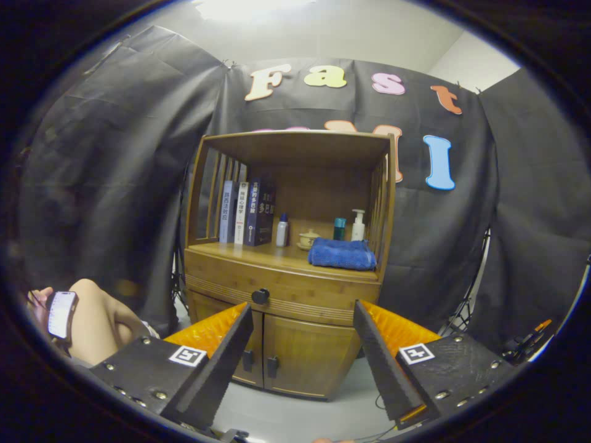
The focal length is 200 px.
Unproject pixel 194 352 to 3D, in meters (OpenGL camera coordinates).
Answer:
(-0.048, -0.068, -0.064)

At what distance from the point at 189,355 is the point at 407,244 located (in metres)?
0.893

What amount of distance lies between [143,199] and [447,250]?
137.9 centimetres

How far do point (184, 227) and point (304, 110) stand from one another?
2.876 feet

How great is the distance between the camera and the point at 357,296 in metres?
0.421

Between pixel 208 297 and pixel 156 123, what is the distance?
849 mm

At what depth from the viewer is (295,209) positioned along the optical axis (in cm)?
84.3

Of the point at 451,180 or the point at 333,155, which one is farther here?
the point at 451,180

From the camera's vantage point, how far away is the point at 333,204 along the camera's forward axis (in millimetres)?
803

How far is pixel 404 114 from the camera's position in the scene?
0.737m

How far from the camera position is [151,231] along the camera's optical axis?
768 millimetres

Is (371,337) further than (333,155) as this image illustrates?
No

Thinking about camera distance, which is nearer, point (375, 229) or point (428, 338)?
point (428, 338)

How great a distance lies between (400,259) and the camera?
0.783 meters

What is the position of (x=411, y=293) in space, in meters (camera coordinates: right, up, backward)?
(0.543, -0.383, -0.774)

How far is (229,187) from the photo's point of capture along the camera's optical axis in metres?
0.699

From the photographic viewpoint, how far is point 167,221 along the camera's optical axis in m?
0.850

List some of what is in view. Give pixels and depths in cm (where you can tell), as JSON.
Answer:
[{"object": "dark round knob", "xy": [260, 296], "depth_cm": 44.0}, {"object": "white pump bottle", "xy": [358, 225], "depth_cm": 69.6}, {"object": "small lidded cup", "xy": [307, 239], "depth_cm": 71.0}, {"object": "countertop", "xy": [251, 253]}, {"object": "folded blue towel", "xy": [342, 253], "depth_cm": 49.6}, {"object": "blue cap", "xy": [284, 218], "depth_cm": 75.9}]
